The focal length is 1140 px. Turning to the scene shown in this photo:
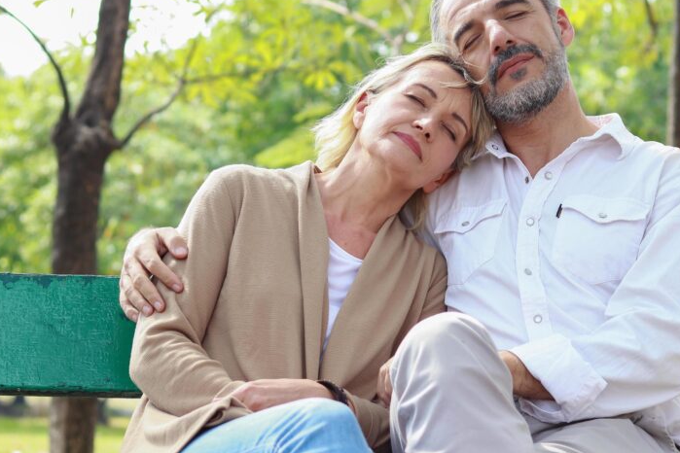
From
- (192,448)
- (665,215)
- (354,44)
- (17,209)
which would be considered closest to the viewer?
(192,448)

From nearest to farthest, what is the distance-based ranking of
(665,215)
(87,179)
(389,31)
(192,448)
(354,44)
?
(192,448), (665,215), (87,179), (354,44), (389,31)

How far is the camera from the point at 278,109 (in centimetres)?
1966

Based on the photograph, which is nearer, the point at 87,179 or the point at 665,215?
the point at 665,215

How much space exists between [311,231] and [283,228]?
3.2 inches

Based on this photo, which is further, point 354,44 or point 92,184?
point 354,44

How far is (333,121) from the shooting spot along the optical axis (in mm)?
3635

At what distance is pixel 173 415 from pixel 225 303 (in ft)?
1.16

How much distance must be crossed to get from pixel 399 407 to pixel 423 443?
144 millimetres

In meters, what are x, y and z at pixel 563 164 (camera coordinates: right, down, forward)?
(0.68, -0.19, 3.48)

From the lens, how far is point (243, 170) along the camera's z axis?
3.26 m

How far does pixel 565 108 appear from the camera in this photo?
3.59 m

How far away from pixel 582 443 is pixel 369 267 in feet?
2.56

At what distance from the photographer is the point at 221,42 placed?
7192mm

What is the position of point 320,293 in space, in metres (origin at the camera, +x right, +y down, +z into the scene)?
(-0.05, 0.18, 3.11)

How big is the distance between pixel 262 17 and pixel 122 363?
3815 mm

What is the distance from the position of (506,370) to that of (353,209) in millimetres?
934

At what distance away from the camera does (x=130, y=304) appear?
10.1 ft

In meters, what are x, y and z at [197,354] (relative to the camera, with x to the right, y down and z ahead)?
(-0.36, 0.33, 2.88)

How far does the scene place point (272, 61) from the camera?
6639mm

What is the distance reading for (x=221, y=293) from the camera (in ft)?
10.1

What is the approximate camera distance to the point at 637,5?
8267 millimetres
